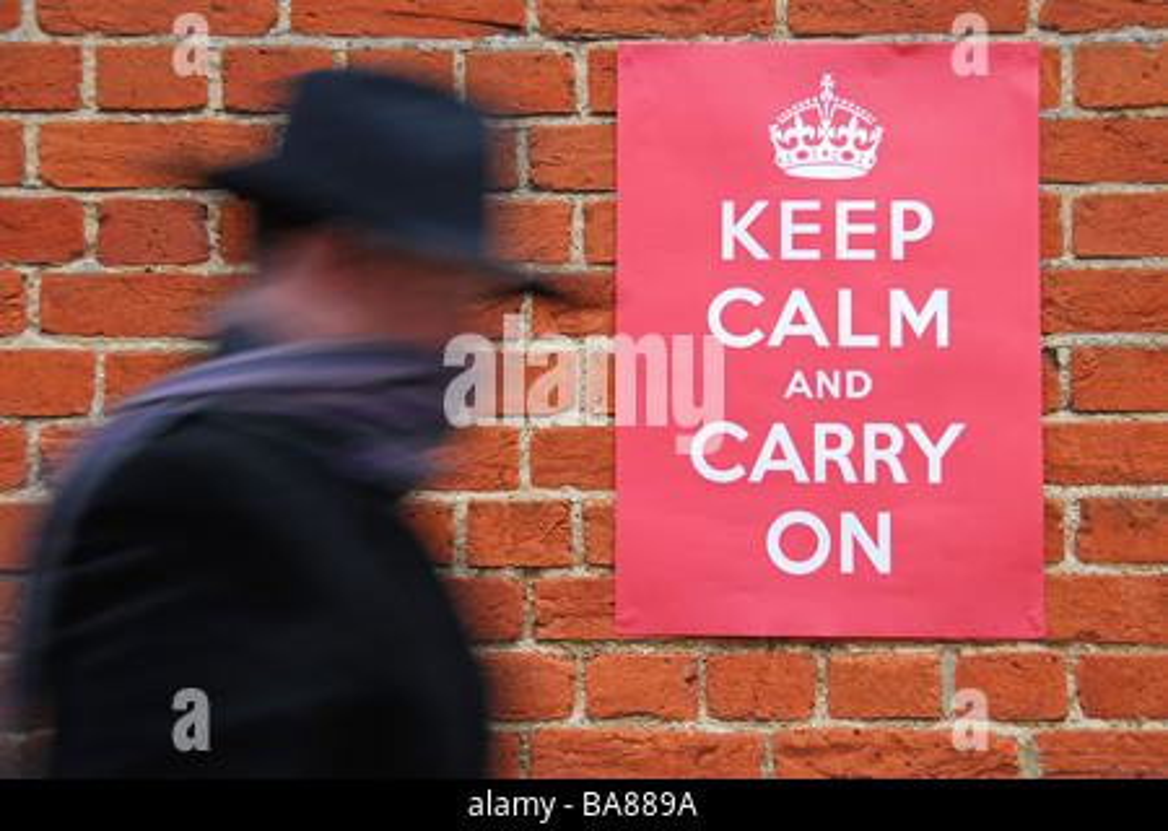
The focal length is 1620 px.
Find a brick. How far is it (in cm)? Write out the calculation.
Location: (888, 754)
Endpoints: (774, 751), (1016, 759)
Apparent size = sqrt((1016 - 774)^2 + (759 - 751)^2) = 242 px
Real size ≈ 25.1 cm
Depth = focal length * real size / apparent size = 1620 * 25.1 / 242 = 168.0 cm
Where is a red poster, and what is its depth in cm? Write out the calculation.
Location: (829, 341)
Endpoints: (824, 45), (834, 632)
Apparent size = sqrt((834 - 824)^2 + (632 - 45)^2) = 587 px
Real size ≈ 61.1 cm
Depth = focal length * real size / apparent size = 1620 * 61.1 / 587 = 168.6 cm
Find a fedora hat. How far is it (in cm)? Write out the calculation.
Location: (382, 167)
Endpoints: (286, 128), (554, 294)
Apparent size = sqrt((554 - 286)^2 + (294 - 128)^2) = 315 px
Real size ≈ 25.7 cm
Depth = focal length * real size / apparent size = 1620 * 25.7 / 315 = 132.2 cm
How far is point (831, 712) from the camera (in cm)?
169.0
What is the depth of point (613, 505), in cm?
169.4
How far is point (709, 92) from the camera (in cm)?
169.9
